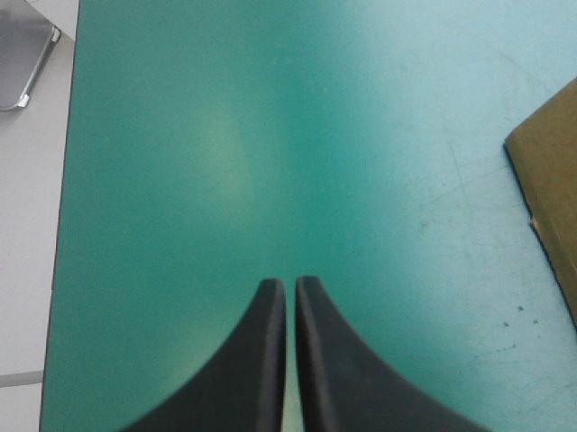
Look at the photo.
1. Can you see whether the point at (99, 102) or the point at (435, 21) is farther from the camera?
The point at (99, 102)
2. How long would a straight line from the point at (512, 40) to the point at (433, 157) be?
Approximately 0.100 m
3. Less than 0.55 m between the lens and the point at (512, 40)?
Yes
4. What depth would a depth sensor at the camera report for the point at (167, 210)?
Approximately 0.342 m
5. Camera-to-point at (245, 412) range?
Approximately 0.062 m
